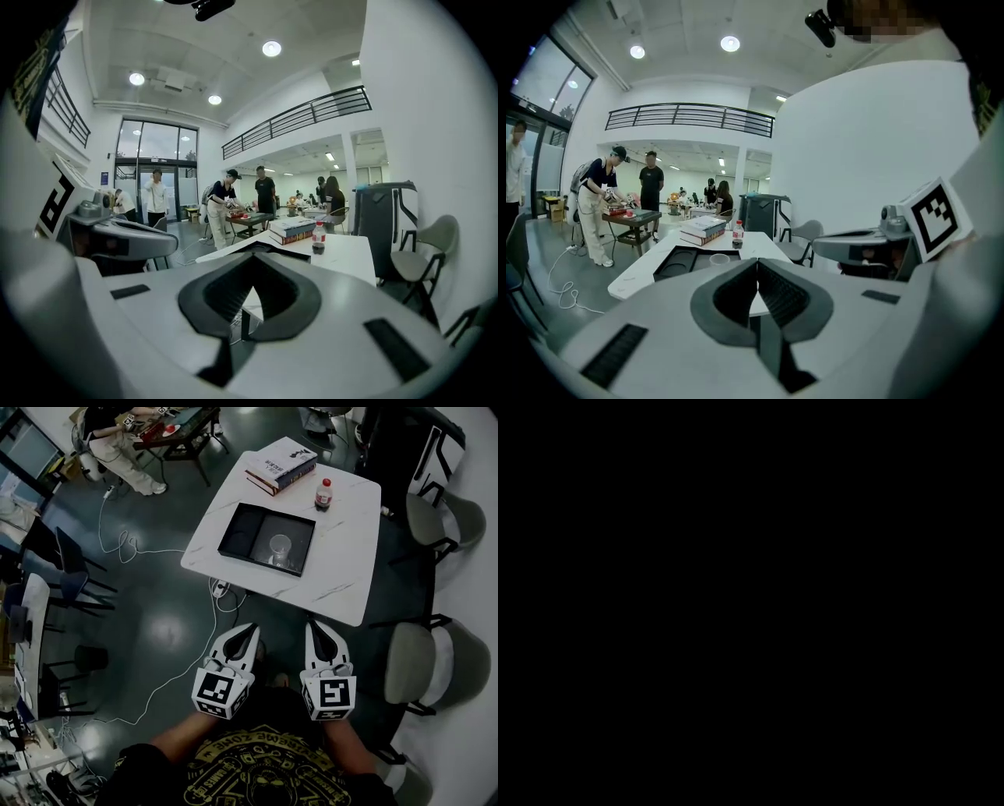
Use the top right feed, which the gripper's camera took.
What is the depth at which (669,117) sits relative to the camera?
2688 millimetres

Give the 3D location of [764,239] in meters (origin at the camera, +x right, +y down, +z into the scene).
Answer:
(0.065, 0.280, 0.830)

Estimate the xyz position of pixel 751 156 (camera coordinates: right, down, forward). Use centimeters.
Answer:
(-15.1, -154.2, 392.9)

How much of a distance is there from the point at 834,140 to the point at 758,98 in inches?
170.66

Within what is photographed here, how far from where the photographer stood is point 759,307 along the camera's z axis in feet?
0.861

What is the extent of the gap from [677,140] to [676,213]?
345.9 cm

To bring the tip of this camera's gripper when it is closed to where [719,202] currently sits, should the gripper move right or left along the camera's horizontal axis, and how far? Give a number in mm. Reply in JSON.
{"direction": "left", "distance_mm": 668}

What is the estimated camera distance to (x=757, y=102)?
386.2cm

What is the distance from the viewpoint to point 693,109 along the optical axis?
9.303 feet

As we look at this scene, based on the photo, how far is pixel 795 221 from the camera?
188.8 centimetres

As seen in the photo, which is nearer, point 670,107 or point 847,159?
point 847,159

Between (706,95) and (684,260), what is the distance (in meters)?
4.654

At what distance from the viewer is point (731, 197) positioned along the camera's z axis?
2228 mm

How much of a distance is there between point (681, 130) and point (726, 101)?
5.758 ft

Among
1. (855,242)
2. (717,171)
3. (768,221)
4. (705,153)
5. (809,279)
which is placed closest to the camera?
(809,279)

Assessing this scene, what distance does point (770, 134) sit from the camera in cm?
333.6

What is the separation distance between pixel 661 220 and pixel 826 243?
16.096 feet

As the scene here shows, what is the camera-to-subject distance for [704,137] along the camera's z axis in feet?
9.455

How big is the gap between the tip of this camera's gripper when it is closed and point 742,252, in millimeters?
539

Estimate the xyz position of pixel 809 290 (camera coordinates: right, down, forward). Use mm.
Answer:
(32, 54, 56)

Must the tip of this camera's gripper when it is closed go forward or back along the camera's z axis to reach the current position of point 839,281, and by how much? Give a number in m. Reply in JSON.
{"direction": "back", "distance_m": 0.054}

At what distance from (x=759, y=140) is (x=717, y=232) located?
3155 mm

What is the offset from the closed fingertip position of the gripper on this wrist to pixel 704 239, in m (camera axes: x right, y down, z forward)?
(-0.292, 0.161, 0.497)

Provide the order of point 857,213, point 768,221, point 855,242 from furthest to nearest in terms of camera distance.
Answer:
point 768,221 → point 857,213 → point 855,242

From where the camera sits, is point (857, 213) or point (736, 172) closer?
point (857, 213)

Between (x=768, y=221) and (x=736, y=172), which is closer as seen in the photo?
(x=768, y=221)

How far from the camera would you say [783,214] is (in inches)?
68.28
